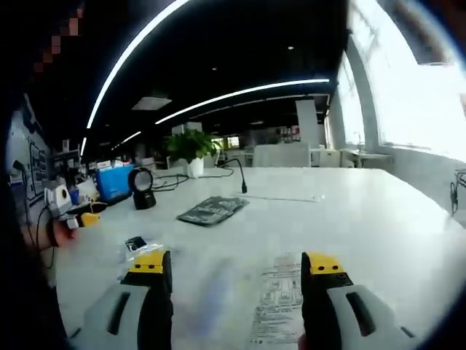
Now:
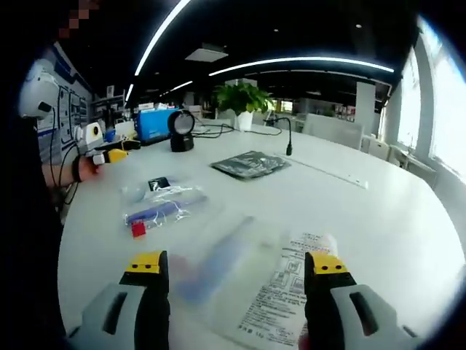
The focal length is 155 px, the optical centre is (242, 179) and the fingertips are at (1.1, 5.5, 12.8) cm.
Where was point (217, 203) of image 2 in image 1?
[193, 253]
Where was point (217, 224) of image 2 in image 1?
[199, 271]
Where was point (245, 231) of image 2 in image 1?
[225, 270]
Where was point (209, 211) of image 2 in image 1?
[188, 261]
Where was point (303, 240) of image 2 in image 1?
[277, 263]
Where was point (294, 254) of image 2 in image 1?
[273, 275]
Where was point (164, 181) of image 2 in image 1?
[139, 240]
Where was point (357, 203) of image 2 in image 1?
[319, 217]
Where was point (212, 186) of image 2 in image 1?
[185, 238]
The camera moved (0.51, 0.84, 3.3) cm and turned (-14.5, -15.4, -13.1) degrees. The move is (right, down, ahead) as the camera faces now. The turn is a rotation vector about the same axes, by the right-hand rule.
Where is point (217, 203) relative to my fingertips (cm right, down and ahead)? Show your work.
Same point in image 1: (193, 253)
Lens distortion: too large to triangulate
Depth ≈ 23.1 cm
Right of the camera = (x - centre x) · depth / focal length = (217 - 242) · 23.1 / 155 = -3.7 cm
Down from the camera = (y - centre y) · depth / focal length = (203 - 179) · 23.1 / 155 = 3.6 cm
Offset = (right, down, depth) - fingertips = (-3.7, 3.6, 23.1) - (1.1, 5.5, 12.8) = (-4.8, -1.9, 10.3) cm
Is that point where the fingertips would close? no
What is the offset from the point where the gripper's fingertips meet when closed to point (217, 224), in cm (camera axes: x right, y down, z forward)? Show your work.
Same point in image 1: (199, 271)
Lens distortion: too large to triangulate
Depth ≈ 18.9 cm
Right of the camera ≈ -3.2 cm
Down from the camera ≈ 5.8 cm
Offset = (right, down, depth) - fingertips = (-3.2, 5.8, 18.9) - (1.1, 5.5, 12.8) = (-4.3, 0.3, 6.1) cm
Is that point where the fingertips would close? no
